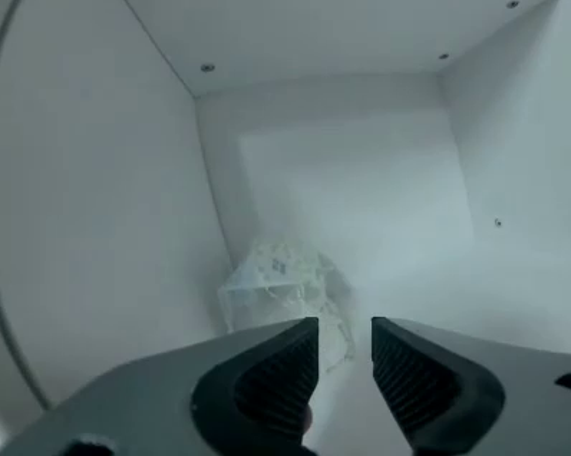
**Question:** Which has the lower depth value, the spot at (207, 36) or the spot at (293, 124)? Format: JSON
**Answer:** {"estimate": "spot at (207, 36)"}

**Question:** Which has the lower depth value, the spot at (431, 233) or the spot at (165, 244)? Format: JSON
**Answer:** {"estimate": "spot at (165, 244)"}

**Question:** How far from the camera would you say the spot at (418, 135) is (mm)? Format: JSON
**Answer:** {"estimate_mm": 265}

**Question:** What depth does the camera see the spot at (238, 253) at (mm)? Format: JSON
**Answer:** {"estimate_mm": 277}

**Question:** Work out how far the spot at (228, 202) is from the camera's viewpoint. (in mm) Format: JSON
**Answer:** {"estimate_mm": 270}

